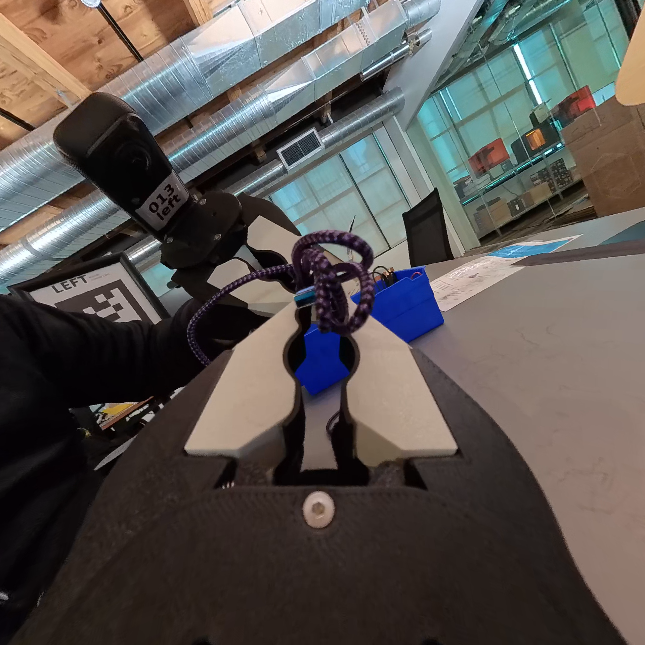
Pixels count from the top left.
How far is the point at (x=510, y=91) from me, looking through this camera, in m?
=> 4.7 m.
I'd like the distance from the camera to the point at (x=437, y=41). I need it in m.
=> 3.2 m.
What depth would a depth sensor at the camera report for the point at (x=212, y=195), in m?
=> 0.2 m.
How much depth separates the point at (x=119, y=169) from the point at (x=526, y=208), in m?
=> 4.3 m.
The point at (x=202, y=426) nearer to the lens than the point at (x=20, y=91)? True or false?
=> True.
